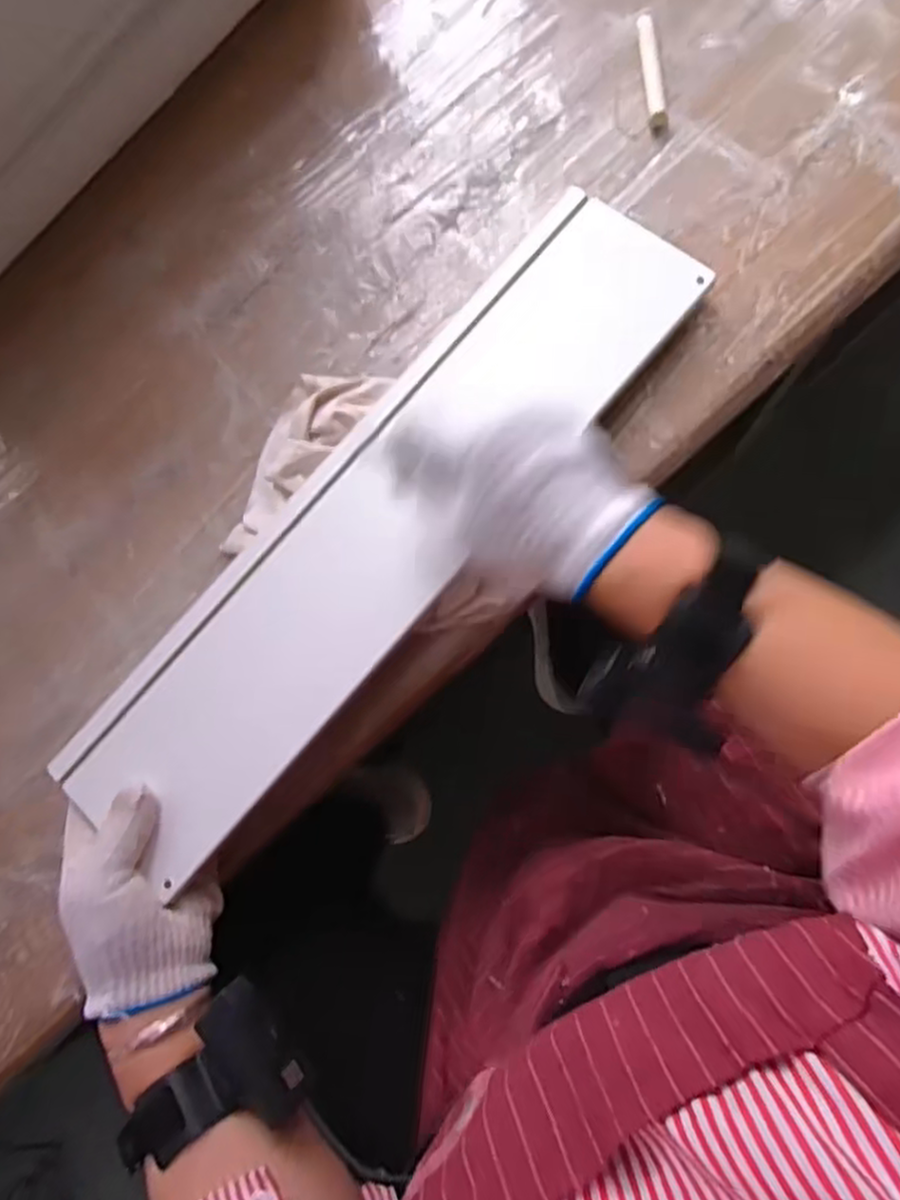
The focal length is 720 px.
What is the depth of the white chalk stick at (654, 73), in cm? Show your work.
Endpoints: (643, 14), (660, 133)
Real size ~ 8.3 cm
Apparent size = sqrt((660 - 643)**2 + (133 - 14)**2) = 120 px
Distance = focal length * real size / apparent size = 720 * 8.3 / 120 = 49.8 cm
